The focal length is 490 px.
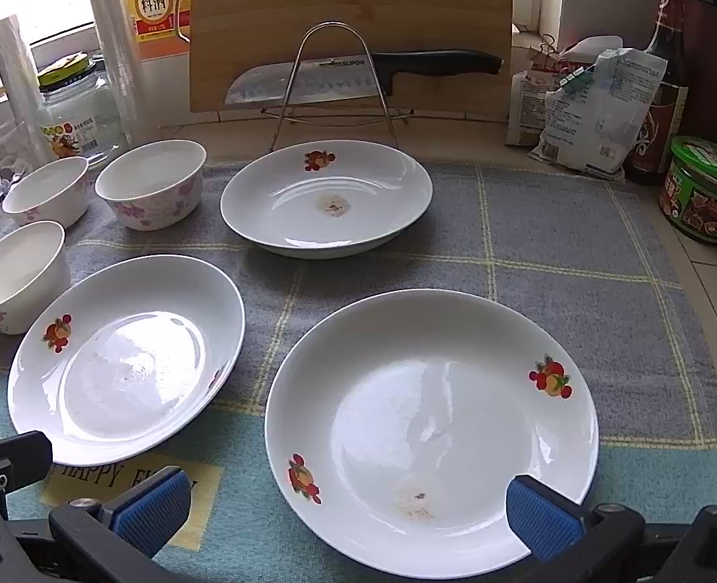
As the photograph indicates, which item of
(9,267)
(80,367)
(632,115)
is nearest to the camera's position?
(80,367)

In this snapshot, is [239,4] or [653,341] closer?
[653,341]

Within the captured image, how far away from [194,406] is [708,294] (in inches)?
16.85

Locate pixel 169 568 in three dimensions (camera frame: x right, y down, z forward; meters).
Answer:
(-0.102, 0.146, 0.219)

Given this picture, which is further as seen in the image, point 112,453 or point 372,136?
point 372,136

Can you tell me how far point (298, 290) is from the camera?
370mm

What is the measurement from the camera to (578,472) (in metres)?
0.223

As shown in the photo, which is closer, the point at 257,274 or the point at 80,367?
the point at 80,367

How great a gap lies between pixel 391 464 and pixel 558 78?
1.555ft

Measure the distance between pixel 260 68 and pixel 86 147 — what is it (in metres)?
0.262

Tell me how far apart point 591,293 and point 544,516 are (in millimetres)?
299

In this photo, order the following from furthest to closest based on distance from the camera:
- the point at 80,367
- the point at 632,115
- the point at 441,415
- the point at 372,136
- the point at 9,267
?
the point at 372,136, the point at 632,115, the point at 9,267, the point at 80,367, the point at 441,415

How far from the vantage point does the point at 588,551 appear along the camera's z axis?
2.58 inches

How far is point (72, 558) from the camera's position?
0.067 m

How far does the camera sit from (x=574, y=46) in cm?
48.5

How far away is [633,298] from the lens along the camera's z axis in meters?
0.354

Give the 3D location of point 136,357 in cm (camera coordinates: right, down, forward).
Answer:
(-15.8, 4.3, 32.1)

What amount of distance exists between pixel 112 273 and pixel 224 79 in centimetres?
27.6

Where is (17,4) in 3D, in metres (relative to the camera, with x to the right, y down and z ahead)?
(-0.616, -0.564, 0.627)

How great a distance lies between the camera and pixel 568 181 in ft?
1.586

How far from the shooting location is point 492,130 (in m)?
0.577

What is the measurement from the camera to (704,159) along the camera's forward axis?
0.385m

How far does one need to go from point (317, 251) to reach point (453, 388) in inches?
5.50
